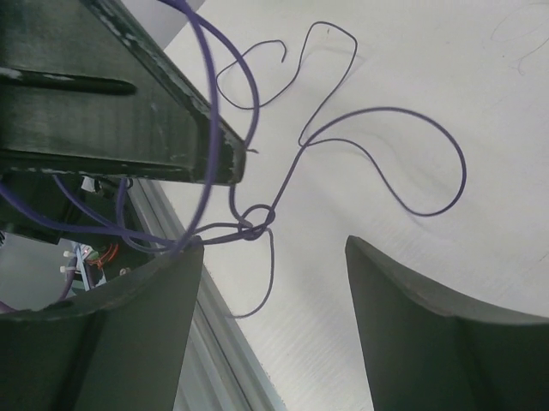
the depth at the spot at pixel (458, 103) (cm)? 27.3
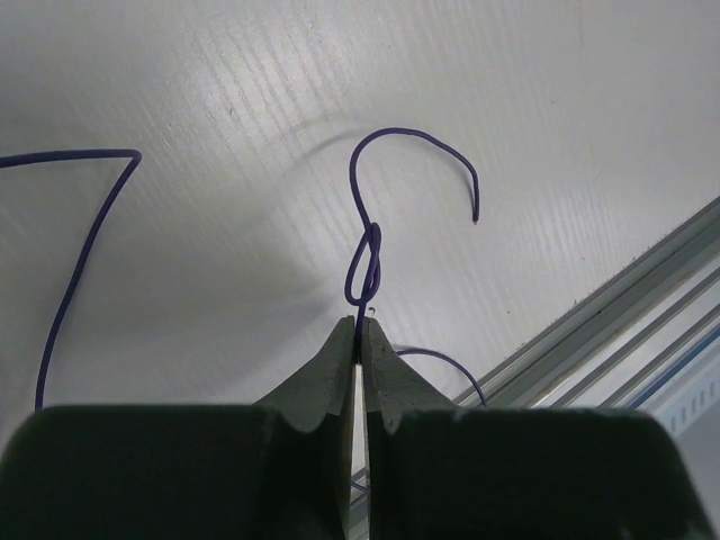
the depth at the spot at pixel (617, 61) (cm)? 18.6
